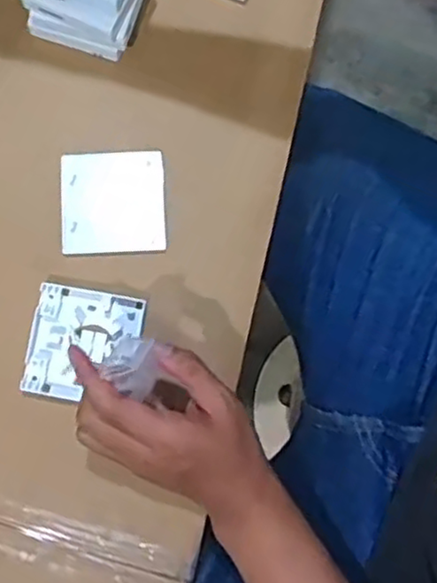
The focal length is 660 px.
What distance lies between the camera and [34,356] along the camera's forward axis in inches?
20.65

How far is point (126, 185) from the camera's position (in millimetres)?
555

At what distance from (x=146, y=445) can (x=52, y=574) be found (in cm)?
15.2

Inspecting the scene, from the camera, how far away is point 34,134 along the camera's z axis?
0.585 m

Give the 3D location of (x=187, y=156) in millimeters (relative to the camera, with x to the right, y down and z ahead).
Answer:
(-26, -117, 564)

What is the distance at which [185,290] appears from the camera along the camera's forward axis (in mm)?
554

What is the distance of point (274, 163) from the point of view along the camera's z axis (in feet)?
1.888

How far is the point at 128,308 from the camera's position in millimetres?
539

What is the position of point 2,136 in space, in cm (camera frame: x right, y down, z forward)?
(-19.9, -14.3, 57.9)

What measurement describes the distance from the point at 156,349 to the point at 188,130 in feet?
0.680

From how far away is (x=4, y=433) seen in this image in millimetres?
549

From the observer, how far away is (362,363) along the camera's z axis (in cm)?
52.3

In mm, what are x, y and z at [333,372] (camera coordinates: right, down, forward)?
(84, 59, 539)

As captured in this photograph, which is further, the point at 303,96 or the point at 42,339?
the point at 303,96

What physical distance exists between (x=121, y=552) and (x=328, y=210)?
1.020 ft

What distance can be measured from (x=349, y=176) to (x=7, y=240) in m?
0.306

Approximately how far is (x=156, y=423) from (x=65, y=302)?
5.71 inches

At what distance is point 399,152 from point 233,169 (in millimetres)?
140

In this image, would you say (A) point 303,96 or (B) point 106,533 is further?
(A) point 303,96

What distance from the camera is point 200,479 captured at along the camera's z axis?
1.520 ft

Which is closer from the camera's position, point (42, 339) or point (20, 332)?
point (42, 339)
